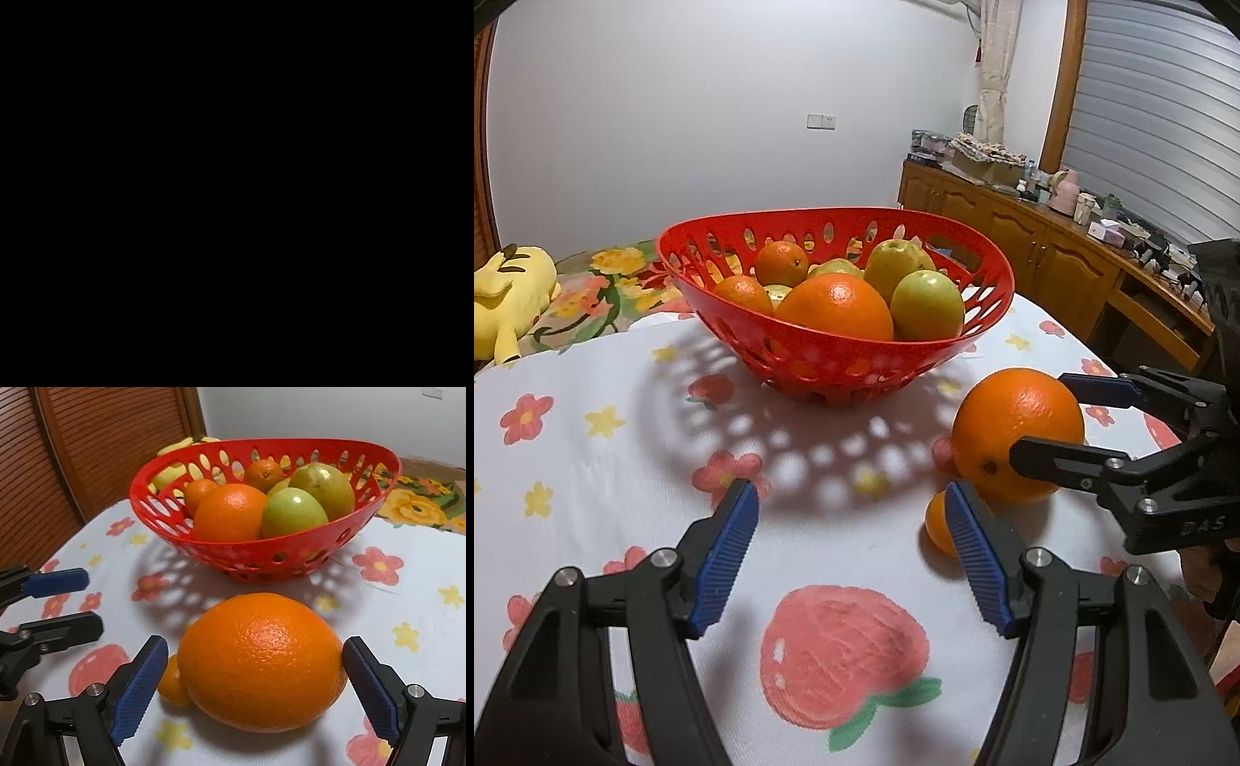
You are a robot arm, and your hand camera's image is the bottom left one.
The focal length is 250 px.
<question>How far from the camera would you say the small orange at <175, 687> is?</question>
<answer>143 millimetres</answer>
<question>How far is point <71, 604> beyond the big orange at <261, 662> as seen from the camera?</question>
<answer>162 millimetres</answer>
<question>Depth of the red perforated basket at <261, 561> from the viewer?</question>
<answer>155 millimetres</answer>
